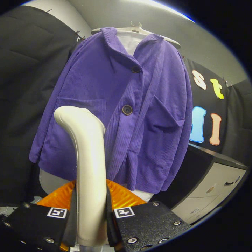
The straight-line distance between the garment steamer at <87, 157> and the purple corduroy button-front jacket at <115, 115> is 13 centimetres.
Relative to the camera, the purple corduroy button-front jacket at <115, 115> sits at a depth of 23 centimetres.
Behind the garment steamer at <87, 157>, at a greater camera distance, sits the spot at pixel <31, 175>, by 50 centimetres.
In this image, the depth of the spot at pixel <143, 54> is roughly 27 centimetres.
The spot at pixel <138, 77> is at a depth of 24 centimetres.
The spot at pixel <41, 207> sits 5 centimetres from the camera.
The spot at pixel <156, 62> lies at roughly 26 centimetres from the camera.
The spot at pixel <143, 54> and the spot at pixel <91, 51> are 15 centimetres apart.
